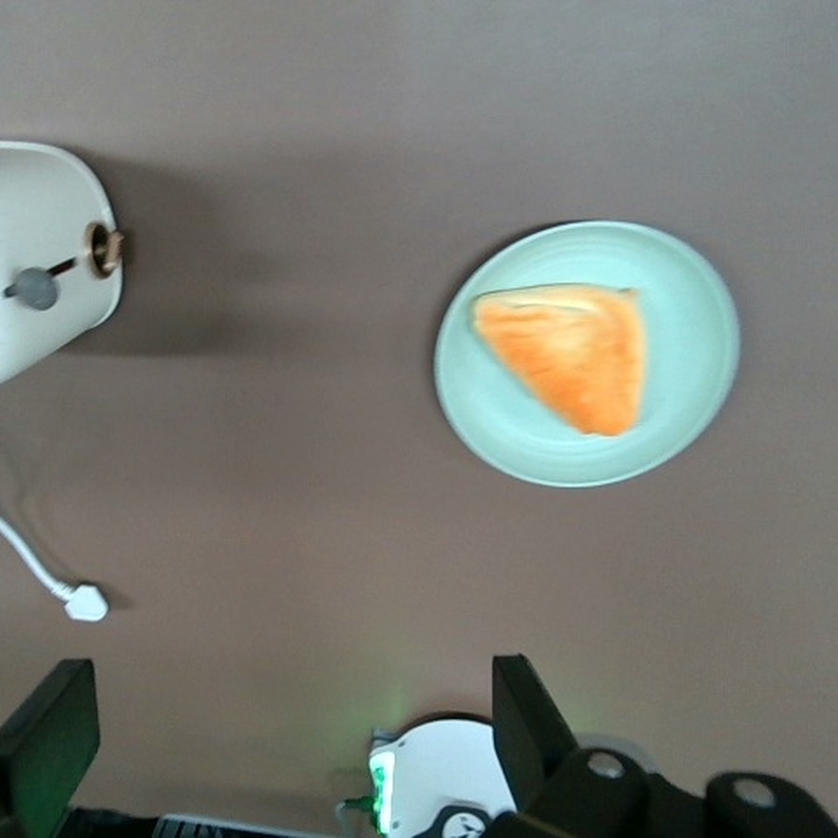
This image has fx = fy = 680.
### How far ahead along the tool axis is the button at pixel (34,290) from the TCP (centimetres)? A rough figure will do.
Around 23 centimeters.

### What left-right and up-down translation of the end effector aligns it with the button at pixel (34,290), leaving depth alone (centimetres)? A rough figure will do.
16 centimeters left; 10 centimeters up.

